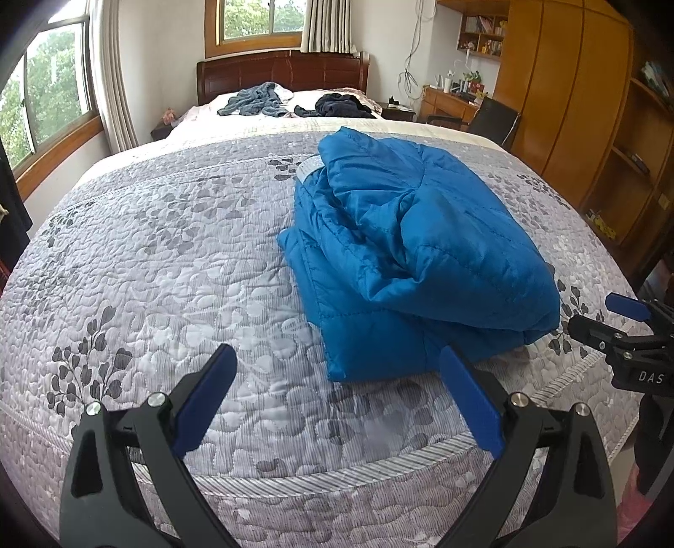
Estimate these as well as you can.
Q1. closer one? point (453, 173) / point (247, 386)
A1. Point (247, 386)

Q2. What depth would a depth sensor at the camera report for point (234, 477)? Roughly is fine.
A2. Approx. 134 millimeters

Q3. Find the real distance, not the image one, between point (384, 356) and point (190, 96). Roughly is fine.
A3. Approx. 3047 millimeters

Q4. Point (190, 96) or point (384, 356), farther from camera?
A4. Point (190, 96)

